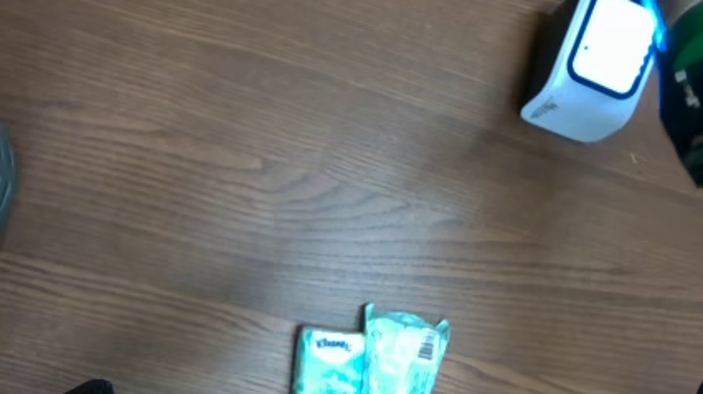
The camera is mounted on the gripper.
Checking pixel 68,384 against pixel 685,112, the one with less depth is pixel 685,112.
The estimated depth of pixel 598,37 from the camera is 454mm.
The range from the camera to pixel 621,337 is 503mm.
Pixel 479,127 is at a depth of 502mm.
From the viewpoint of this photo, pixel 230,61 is 463mm away.
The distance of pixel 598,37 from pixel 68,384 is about 508mm.
